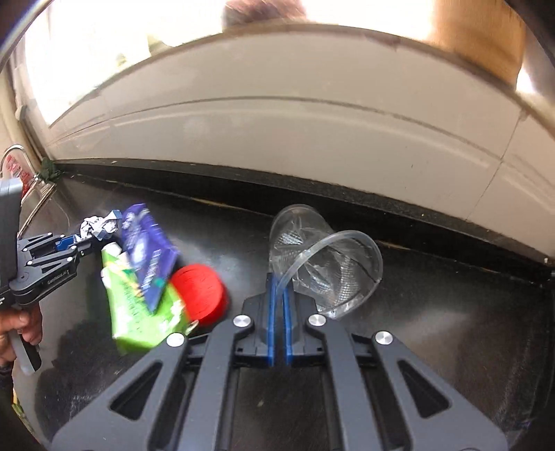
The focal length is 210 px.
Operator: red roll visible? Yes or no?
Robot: yes
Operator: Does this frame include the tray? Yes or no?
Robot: no
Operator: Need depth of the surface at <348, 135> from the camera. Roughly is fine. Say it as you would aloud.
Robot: fourteen centimetres
